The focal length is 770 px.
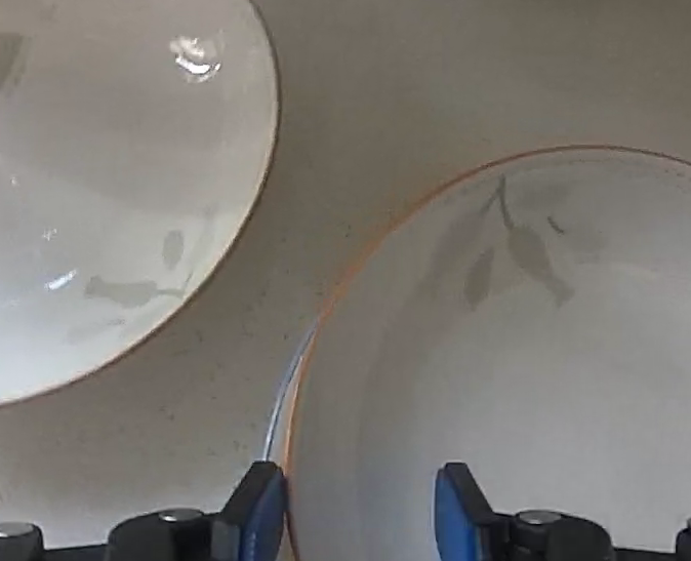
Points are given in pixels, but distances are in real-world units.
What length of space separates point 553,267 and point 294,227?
0.08 metres

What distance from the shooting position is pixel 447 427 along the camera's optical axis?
213 millimetres

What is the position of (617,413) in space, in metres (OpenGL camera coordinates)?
(0.085, -0.042, -0.230)

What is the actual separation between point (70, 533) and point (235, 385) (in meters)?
0.07

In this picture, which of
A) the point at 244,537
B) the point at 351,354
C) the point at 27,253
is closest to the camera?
the point at 244,537

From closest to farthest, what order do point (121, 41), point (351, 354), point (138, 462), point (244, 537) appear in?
point (244, 537), point (351, 354), point (138, 462), point (121, 41)

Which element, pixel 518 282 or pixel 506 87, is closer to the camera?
pixel 518 282

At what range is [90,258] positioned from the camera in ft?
0.79

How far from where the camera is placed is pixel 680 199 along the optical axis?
0.707 ft

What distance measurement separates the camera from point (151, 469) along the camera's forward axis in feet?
0.72

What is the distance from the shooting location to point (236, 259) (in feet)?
0.81

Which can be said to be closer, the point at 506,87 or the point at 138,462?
the point at 138,462

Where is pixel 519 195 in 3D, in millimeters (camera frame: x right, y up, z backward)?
(49, 24, -214)

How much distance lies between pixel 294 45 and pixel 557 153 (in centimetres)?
11.8

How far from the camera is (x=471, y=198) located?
0.21 m

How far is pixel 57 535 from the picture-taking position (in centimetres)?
20.8

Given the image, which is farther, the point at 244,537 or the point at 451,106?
the point at 451,106

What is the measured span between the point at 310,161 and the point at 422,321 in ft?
0.27

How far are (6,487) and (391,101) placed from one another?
186 mm

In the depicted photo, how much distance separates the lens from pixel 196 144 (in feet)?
0.84

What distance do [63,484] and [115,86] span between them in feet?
0.47

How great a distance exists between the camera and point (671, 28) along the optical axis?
0.31 meters

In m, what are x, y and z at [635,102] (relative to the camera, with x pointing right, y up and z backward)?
(0.115, 0.072, -0.288)
